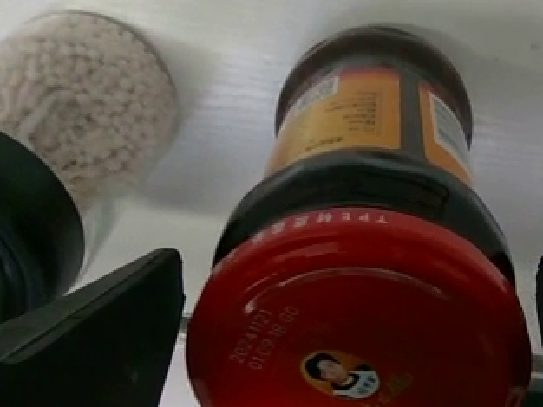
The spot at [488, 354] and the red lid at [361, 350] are 2 cm apart.
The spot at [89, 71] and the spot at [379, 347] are 13 cm apart.
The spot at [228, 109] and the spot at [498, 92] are 10 cm apart.
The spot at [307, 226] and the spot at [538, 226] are 17 cm apart.
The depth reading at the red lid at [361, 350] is 12 cm.
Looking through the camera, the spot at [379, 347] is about 12 cm away.
